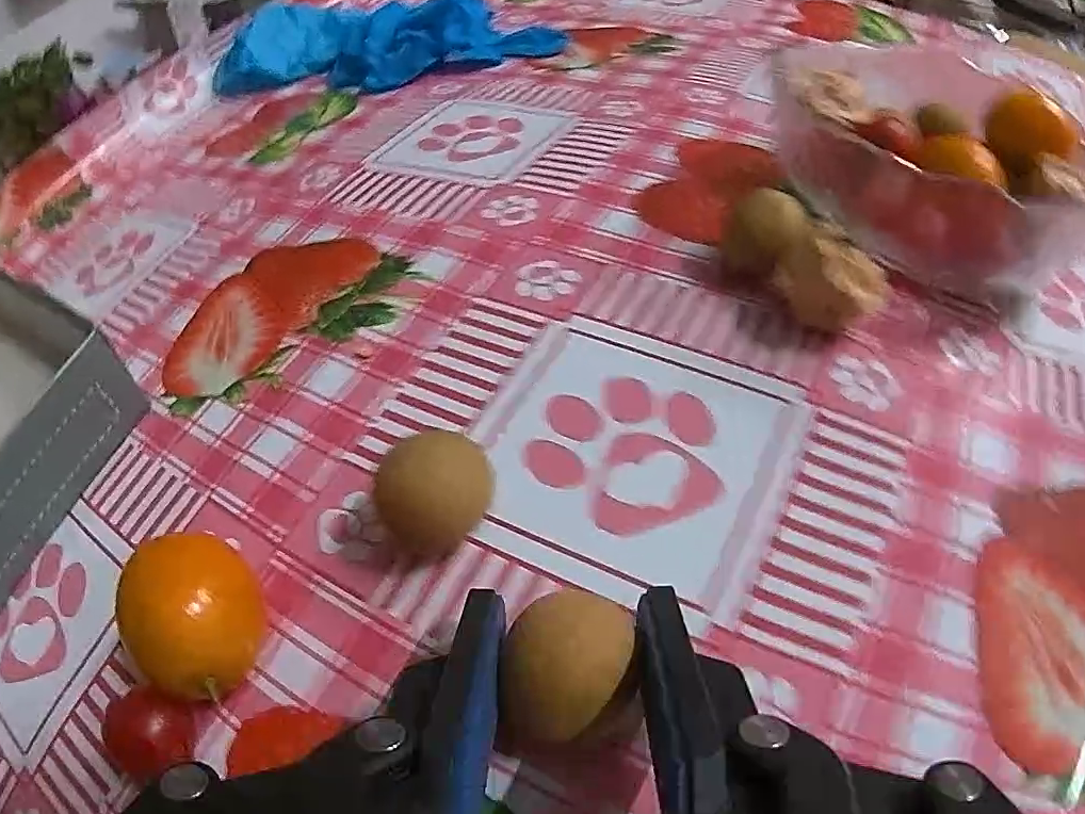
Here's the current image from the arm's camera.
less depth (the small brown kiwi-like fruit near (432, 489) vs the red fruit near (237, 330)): the small brown kiwi-like fruit
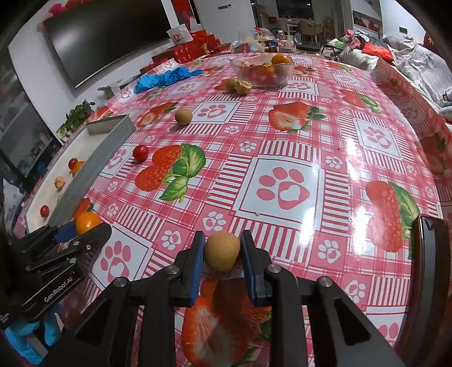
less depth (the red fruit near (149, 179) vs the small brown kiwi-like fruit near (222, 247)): the small brown kiwi-like fruit
